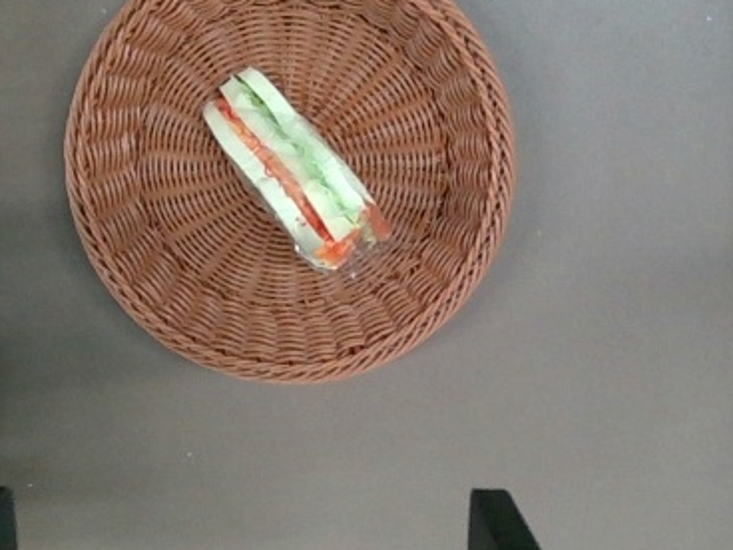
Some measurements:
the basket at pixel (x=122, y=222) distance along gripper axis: 387 millimetres.
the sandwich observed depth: 460 millimetres.
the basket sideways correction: 115 millimetres left.
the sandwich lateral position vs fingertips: 7 millimetres right.
